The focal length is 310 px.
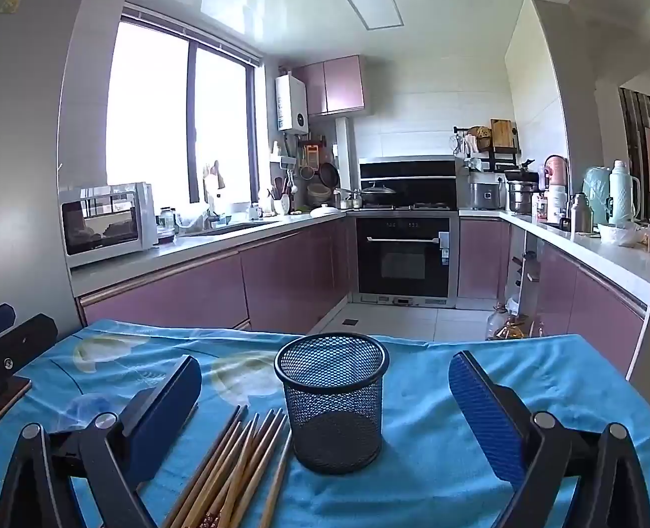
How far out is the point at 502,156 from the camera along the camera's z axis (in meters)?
2.245

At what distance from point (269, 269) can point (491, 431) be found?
1.407 m

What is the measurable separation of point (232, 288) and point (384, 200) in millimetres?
1716

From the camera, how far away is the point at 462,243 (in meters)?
2.108

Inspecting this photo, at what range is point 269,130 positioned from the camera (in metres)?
2.327

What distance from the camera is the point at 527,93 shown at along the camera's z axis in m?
1.629

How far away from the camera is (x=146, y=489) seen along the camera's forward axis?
0.169 m

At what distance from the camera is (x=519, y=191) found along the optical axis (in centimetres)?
165.0

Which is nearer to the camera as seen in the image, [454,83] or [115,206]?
[115,206]

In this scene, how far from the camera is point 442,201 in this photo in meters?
2.439

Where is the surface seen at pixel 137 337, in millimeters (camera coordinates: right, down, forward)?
(-330, 128, 456)

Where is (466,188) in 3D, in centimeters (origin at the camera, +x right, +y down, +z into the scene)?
(124.0, -67.0, 243.5)

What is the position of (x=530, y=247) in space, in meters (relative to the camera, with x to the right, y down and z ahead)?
(1.094, -0.094, 1.369)

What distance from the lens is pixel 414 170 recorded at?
251.6cm

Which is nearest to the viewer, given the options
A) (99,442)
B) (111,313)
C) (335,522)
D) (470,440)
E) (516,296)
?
(99,442)

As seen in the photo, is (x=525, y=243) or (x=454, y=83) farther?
(x=454, y=83)

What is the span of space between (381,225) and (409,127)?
103.9 centimetres

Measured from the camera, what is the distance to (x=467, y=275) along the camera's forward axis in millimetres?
2158

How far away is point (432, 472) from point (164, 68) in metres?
2.125

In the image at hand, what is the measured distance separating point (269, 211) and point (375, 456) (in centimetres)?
232.2

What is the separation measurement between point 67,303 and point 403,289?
2.256 m

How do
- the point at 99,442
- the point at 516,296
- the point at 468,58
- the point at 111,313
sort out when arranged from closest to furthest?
1. the point at 99,442
2. the point at 111,313
3. the point at 516,296
4. the point at 468,58

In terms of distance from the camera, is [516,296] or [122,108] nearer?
[122,108]
